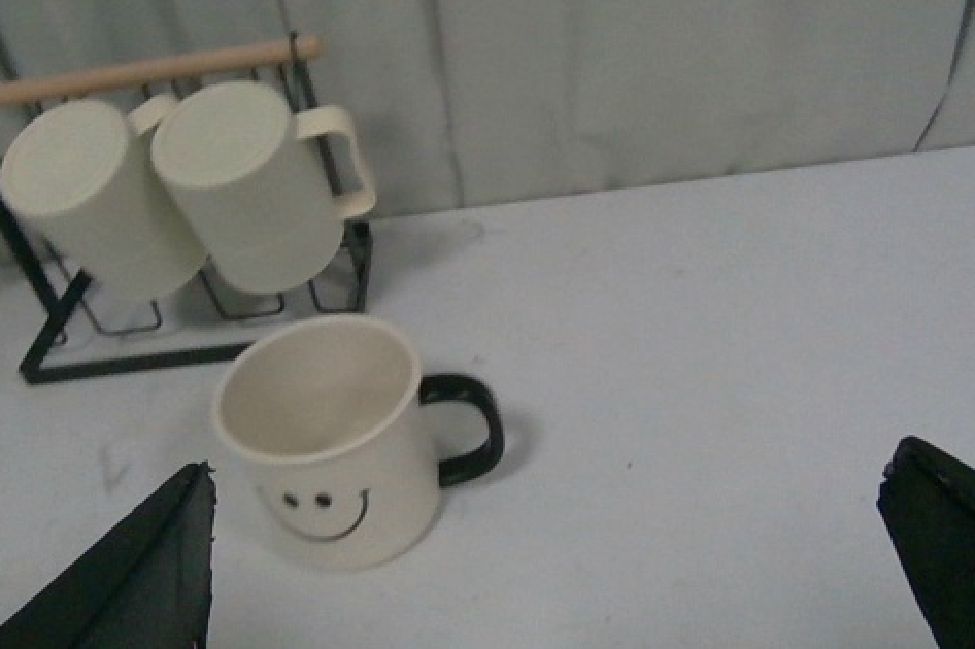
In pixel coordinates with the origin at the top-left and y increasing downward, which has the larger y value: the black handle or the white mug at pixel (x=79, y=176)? the black handle
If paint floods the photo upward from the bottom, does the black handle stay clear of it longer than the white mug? no
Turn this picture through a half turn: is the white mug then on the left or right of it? right
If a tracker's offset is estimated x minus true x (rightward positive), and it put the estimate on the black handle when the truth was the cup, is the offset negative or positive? positive
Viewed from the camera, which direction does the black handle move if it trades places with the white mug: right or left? left
